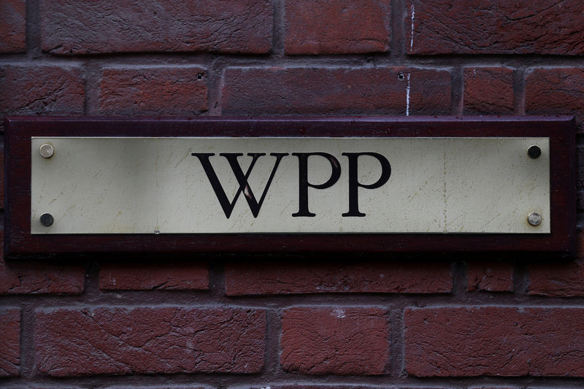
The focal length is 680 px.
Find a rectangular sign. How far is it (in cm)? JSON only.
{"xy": [289, 186], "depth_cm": 62.8}
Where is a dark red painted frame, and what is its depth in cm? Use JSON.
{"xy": [293, 243], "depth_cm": 63.0}
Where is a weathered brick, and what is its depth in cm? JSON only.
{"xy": [150, 341], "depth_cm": 64.6}
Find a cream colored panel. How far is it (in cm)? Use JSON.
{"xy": [195, 203], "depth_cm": 62.8}
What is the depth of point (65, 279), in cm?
64.6
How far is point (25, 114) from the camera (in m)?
0.649
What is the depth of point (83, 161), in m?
0.629
